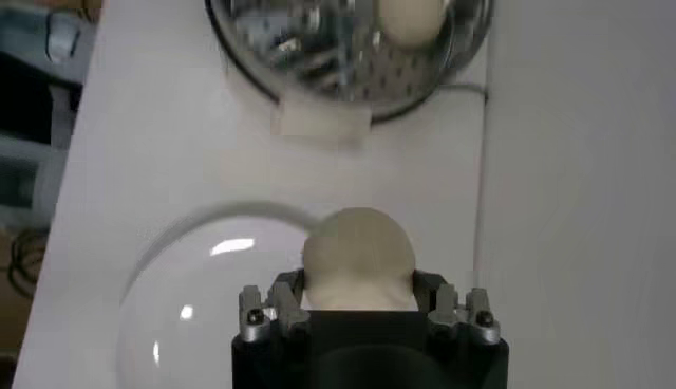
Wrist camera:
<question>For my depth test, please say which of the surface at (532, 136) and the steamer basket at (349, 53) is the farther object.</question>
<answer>surface at (532, 136)</answer>
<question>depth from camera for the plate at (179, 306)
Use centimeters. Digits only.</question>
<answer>44.6</answer>
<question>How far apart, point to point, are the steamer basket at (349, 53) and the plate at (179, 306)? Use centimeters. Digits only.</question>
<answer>37.8</answer>
